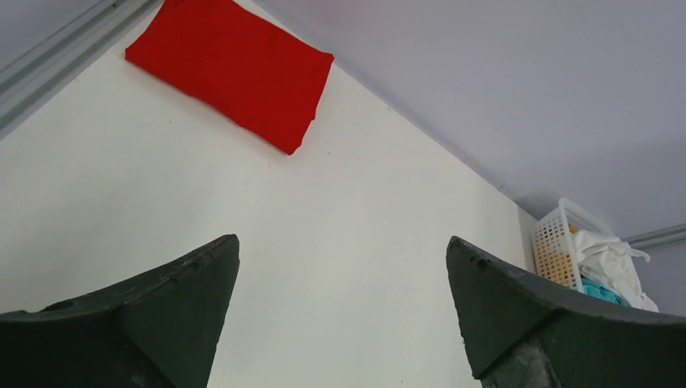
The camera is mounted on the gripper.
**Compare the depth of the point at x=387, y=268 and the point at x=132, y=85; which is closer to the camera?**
the point at x=132, y=85

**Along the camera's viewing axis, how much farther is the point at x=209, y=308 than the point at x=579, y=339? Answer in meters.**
around 0.054 m

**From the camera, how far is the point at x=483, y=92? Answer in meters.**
around 0.665 m

